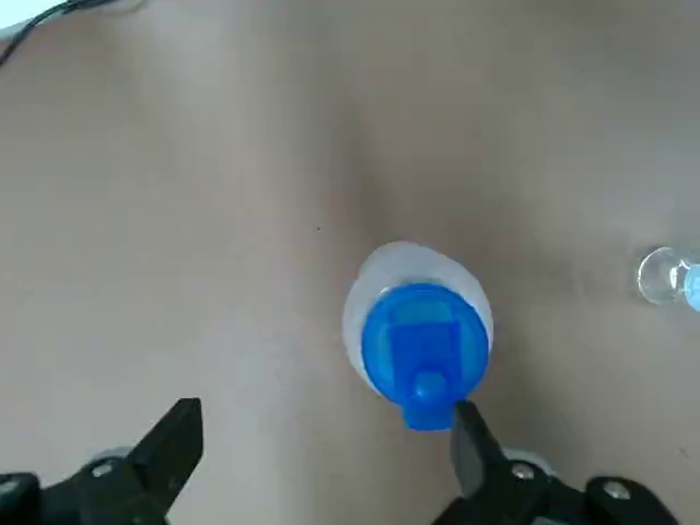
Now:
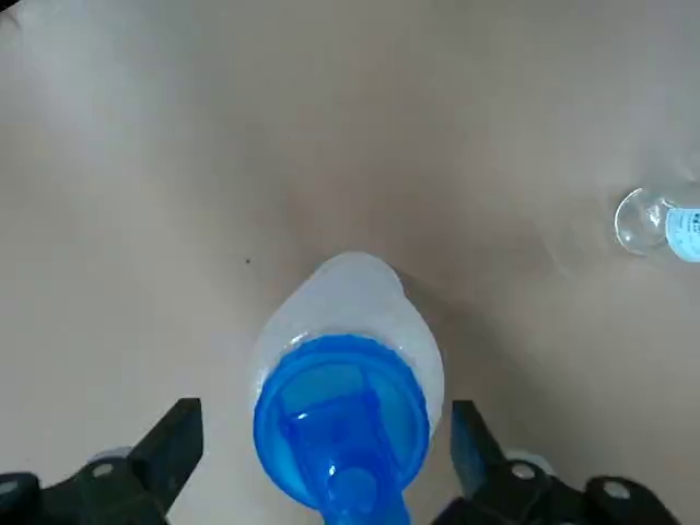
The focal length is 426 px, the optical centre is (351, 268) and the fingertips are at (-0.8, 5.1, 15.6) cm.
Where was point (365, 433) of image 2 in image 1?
[445, 350]
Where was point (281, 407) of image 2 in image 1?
[392, 319]
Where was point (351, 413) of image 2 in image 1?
[437, 338]
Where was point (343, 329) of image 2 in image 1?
[436, 283]
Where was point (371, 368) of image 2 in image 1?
[457, 307]
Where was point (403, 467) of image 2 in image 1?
[466, 379]
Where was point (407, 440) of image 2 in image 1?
[473, 359]
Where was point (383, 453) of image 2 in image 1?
[455, 366]
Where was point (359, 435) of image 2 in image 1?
[440, 350]
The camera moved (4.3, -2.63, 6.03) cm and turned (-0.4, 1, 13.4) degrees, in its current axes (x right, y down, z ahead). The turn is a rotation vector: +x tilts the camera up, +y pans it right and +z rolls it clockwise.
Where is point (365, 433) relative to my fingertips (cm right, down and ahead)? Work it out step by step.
Match in image 1: (445, 350)
Lens distortion: small
With the camera's turn undone = (445, 350) rotated by (0.4, -1, -13.4) degrees = (453, 324)
Parallax in y = 324 - 433 = -109 px
Pixels from centre = 324 - 268 = 56 px
Depth = (focal length * move down - pixels from centre * move ahead) / parallax = (426 * (-2.63) - 56 * 6.03) / (-109) = (-1120.38 - 337.68) / (-109) = -1458.06 / (-109) = 13.4 cm
Right of the camera = (x - centre x) * depth / focal length = (365 - 351) * 13.4 / 426 = 0.4 cm
Down from the camera = (y - centre y) * depth / focal length = (433 - 268) * 13.4 / 426 = 5.2 cm
Offset = (right, down, depth) - fingertips = (0.4, 5.2, 13.4) - (-0.8, 5.1, 15.6) = (1.2, 0.1, -2.2) cm
Between the fingers? yes
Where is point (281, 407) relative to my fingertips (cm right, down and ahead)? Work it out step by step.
Match in image 1: (392, 319)
Lens distortion: small
With the camera's turn undone = (392, 319) rotated by (0.4, -1, -13.4) degrees = (395, 306)
Parallax in x = 395 - 281 = 114 px
Pixels from centre = 395 - 351 = 44 px
Depth = (focal length * move right - pixels from centre * move ahead) / parallax = (426 * 4.3 - 44 * 6.03) / 114 = (1831.8 - 265.32) / 114 = 1566.48 / 114 = 13.7 cm
Right of the camera = (x - centre x) * depth / focal length = (281 - 351) * 13.7 / 426 = -2.3 cm
Down from the camera = (y - centre y) * depth / focal length = (407 - 268) * 13.7 / 426 = 4.5 cm
Offset = (right, down, depth) - fingertips = (-2.3, 4.5, 13.7) - (-0.8, 5.1, 15.6) = (-1.5, -0.6, -1.9) cm
Between the fingers? yes
